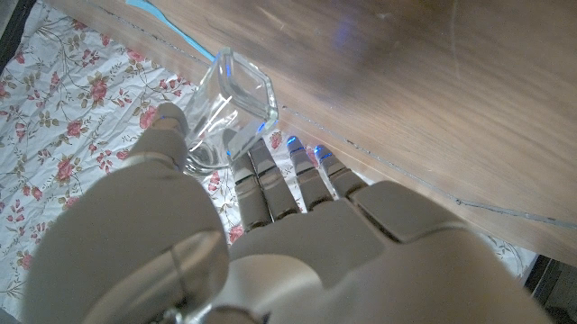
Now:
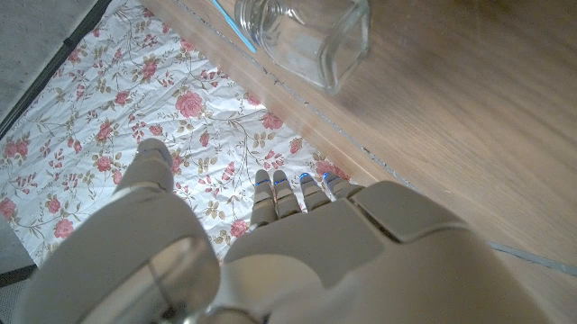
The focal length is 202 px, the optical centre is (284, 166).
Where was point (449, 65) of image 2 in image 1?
[430, 90]
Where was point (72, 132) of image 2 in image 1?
[25, 179]
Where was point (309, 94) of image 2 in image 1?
[287, 101]
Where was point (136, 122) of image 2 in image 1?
[100, 152]
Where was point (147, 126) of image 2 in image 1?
[113, 153]
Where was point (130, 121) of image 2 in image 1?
[92, 153]
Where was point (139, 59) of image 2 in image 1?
[83, 81]
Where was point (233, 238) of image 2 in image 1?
hidden
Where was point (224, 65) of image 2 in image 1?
[182, 71]
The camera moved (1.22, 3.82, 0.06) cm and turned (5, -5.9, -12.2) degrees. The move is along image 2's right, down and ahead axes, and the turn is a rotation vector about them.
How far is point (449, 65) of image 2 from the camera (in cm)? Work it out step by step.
In image 1: (430, 90)
Lens distortion: small, but non-square pixels can throw off triangulation
Depth by eye ≈ 10.5 cm
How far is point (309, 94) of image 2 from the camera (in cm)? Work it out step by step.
In image 1: (287, 101)
Lens distortion: small, but non-square pixels can throw off triangulation
Depth by eye ≈ 27.4 cm
